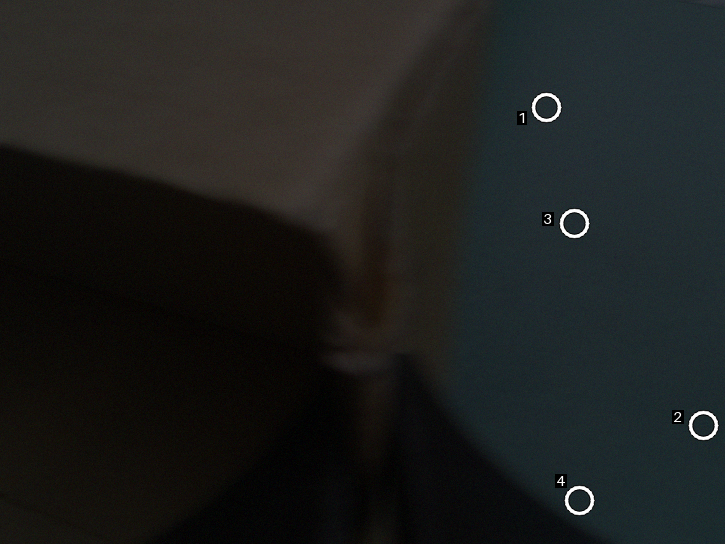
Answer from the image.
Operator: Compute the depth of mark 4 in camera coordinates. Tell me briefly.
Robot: Mark 4 appears at a camera distance of 240 millimeters.
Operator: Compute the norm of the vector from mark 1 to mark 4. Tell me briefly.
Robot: Mark 1 and mark 4 are 255 millimeters apart.
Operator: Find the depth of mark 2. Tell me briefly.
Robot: Mark 2 is at a depth of 257 millimeters.
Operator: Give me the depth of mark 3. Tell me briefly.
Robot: Mark 3 sits 327 millimeters from the camera.
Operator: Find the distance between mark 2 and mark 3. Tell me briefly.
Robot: Mark 2 and mark 3 sit about 120 millimeters from each other.
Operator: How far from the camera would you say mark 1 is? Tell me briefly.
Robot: The distance between the lens and mark 1 is 389 millimeters.
